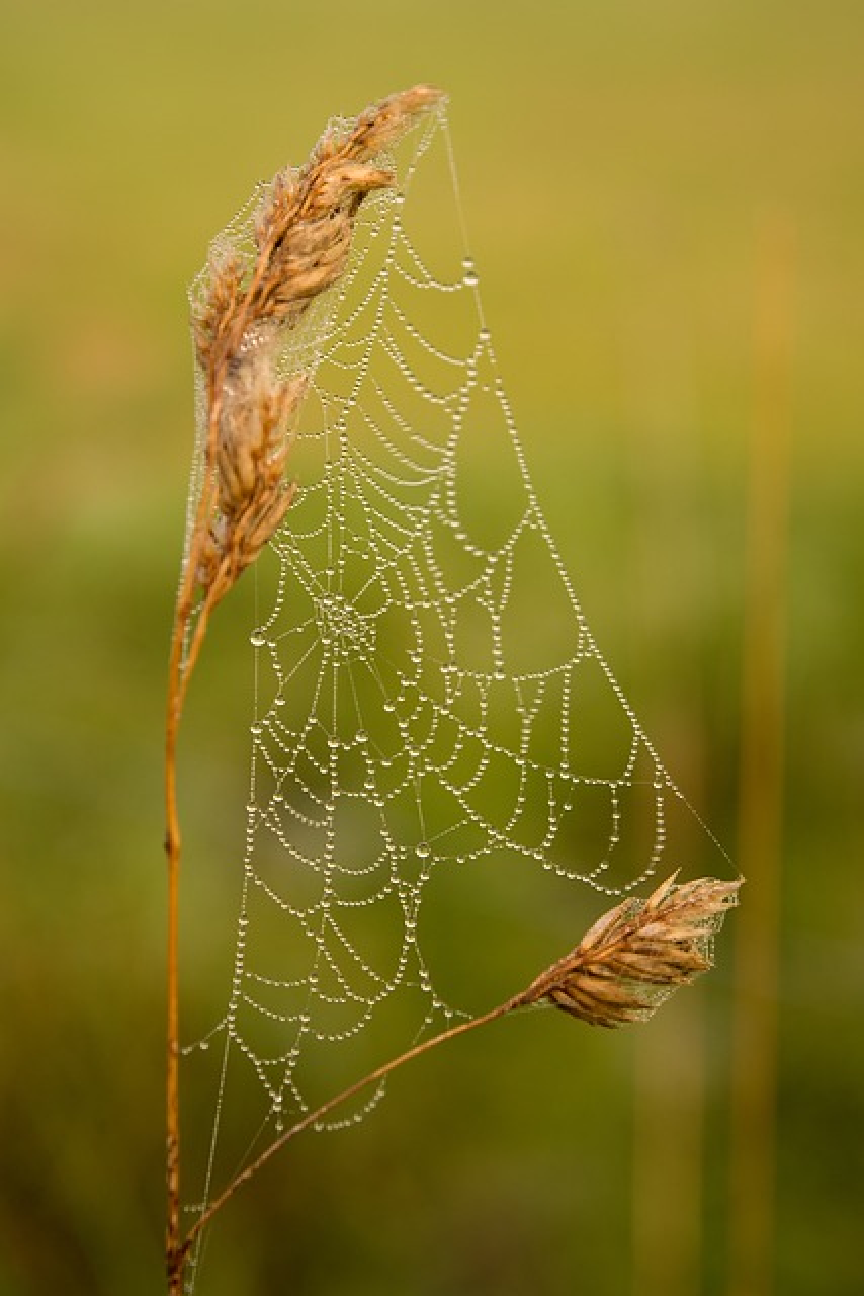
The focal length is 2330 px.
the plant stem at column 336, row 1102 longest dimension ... 3.6 cm
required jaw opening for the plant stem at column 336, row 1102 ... 0.1 cm
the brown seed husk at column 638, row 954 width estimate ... 0.9 cm
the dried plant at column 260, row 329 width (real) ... 1.1 cm
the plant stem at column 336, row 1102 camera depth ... 20.1 cm
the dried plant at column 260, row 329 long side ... 4.5 cm
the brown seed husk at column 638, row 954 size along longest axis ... 2.2 cm
